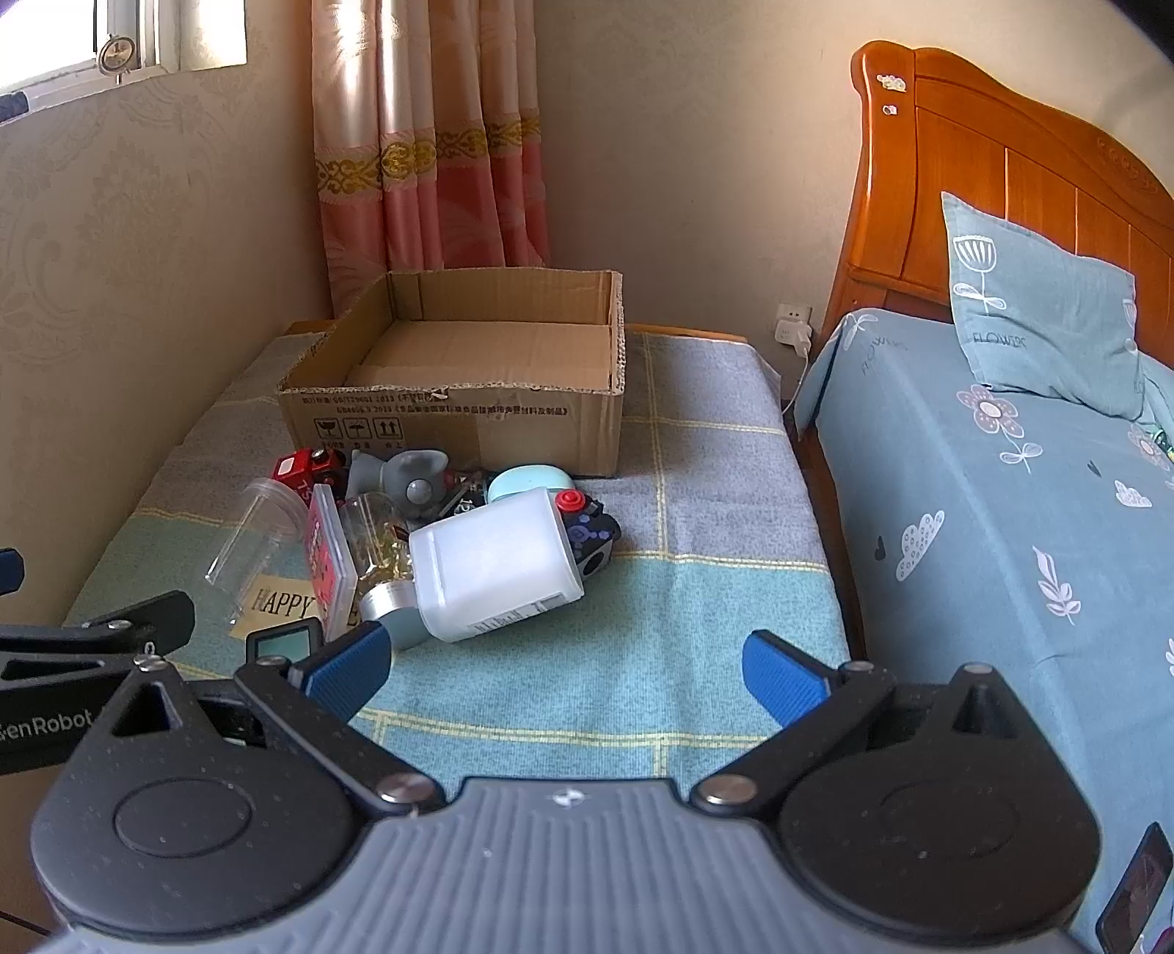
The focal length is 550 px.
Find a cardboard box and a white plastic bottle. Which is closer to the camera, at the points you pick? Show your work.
Cardboard box: pixel (499, 369), depth ≈ 49.0 cm
White plastic bottle: pixel (495, 564), depth ≈ 28.1 cm
Comparison: 28.1 < 49.0
Closer: white plastic bottle
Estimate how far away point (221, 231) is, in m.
0.448
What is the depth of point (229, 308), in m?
0.492
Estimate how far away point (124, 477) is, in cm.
36.9
